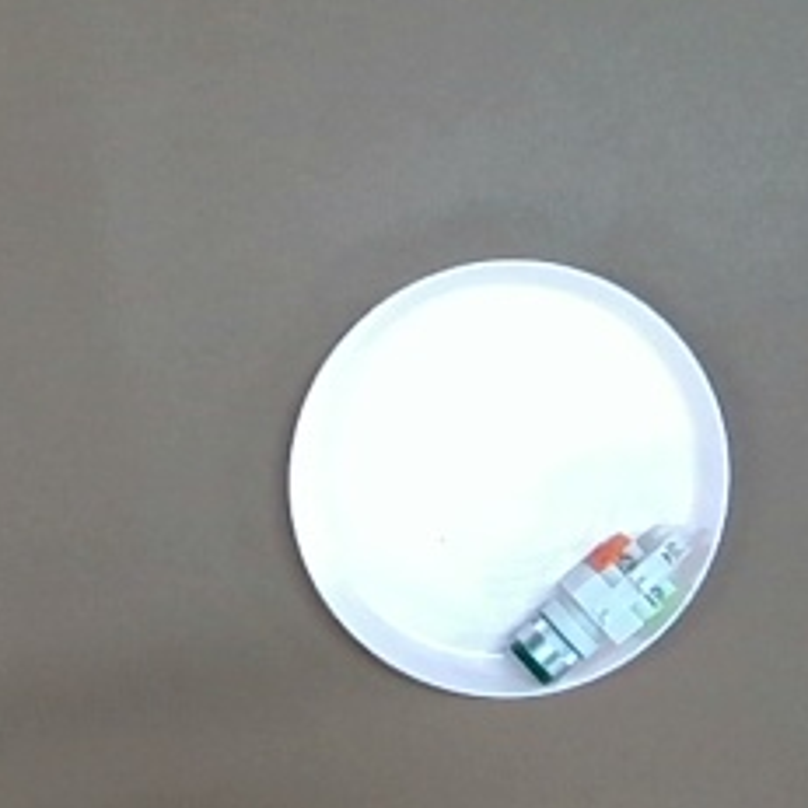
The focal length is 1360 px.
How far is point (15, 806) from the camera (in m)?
0.623
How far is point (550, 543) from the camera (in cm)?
58.5
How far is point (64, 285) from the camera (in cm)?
58.9
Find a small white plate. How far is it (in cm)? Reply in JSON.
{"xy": [512, 410], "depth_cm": 57.9}
